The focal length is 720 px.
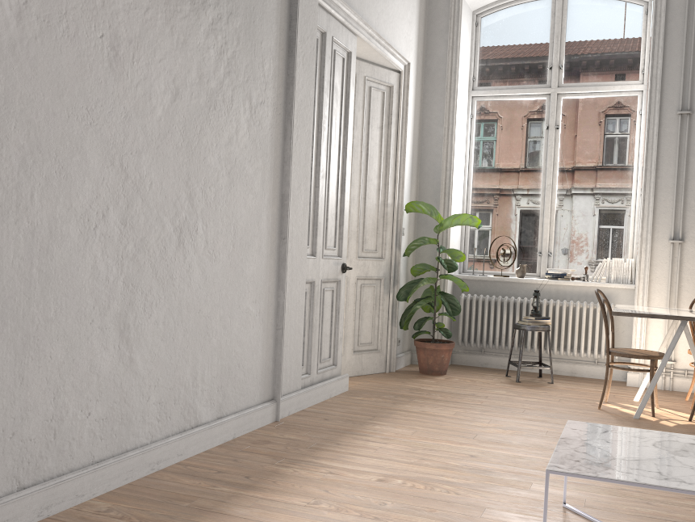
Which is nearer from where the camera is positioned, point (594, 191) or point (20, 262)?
point (20, 262)

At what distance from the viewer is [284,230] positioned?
4595 millimetres

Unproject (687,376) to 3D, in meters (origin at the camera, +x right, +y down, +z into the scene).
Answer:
(3.08, 1.04, 6.40)

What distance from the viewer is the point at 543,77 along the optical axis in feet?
24.3

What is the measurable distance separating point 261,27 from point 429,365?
141 inches

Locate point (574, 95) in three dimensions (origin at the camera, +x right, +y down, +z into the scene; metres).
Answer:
(2.30, -1.68, 7.27)

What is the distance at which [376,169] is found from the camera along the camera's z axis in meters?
6.56

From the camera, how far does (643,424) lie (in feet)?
16.3

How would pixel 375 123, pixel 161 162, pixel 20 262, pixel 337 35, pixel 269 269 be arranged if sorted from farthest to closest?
pixel 375 123 → pixel 337 35 → pixel 269 269 → pixel 161 162 → pixel 20 262

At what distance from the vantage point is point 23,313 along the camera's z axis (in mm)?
2714

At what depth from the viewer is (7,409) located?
266 centimetres

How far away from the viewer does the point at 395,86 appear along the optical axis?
6.67 meters

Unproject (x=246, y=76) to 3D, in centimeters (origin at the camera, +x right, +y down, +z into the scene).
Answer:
(-58, -105, 414)

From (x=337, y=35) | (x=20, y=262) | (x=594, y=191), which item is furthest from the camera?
(x=594, y=191)

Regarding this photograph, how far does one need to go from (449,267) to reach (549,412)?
5.90 ft

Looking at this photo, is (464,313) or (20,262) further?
(464,313)

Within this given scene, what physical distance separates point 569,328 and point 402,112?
2619 mm

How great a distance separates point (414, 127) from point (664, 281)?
2784 mm

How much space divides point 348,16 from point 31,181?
11.0ft

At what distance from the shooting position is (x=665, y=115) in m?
6.50

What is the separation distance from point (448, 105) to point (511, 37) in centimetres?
109

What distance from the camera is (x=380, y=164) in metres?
6.59

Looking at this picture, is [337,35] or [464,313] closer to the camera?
[337,35]
